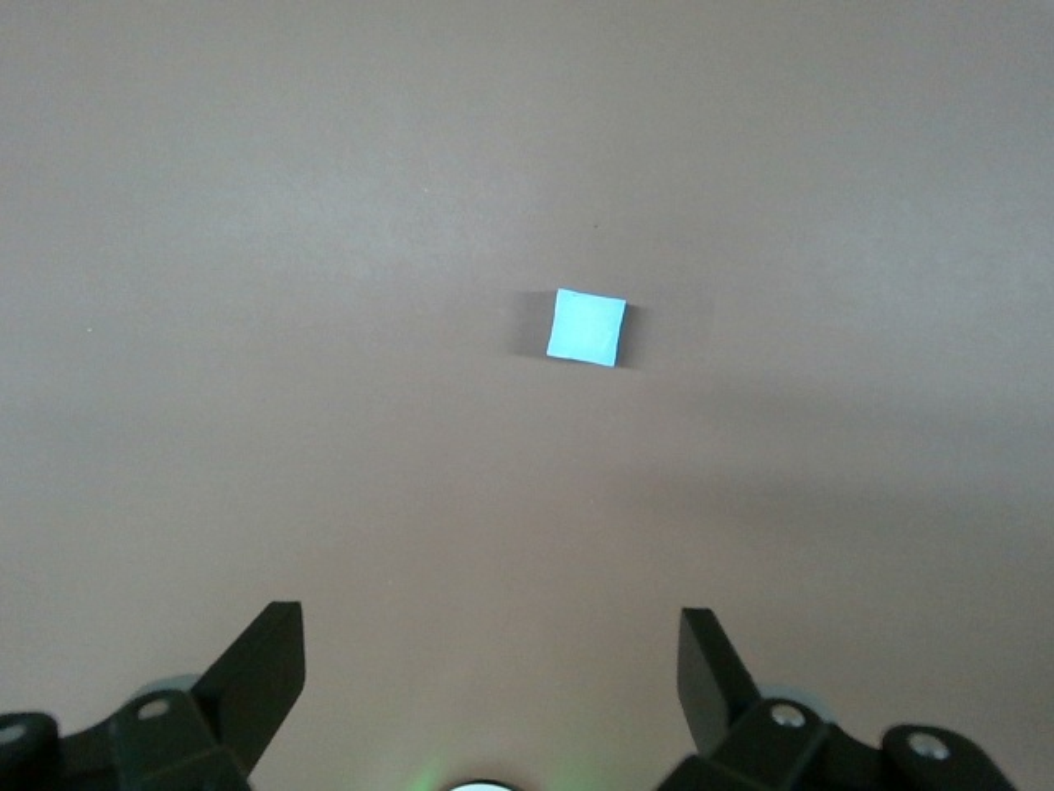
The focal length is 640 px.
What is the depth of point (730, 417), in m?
0.627
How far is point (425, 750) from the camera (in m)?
0.705
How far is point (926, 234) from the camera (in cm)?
58.8
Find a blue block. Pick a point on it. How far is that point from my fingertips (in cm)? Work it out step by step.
Where the fingertips would meet: pixel (492, 644), depth: about 16.4 cm
Blue block: pixel (587, 320), depth: about 56.5 cm
Ahead = object depth - fingertip depth = 56.5 - 16.4 = 40.1 cm
Right of the fingertips: about 5.9 cm
Down from the fingertips: about -13.5 cm
Total distance = sqrt(ahead^2 + right^2 + down^2) = sqrt(40.1^2 + 5.9^2 + (-13.5)^2) = 42.7 cm
